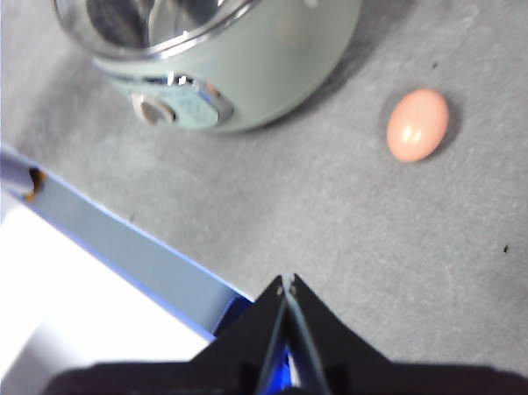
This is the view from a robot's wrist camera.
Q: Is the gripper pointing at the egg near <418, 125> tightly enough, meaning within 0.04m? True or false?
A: False
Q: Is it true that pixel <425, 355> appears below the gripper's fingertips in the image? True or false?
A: True
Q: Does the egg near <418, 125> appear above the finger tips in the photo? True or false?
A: True
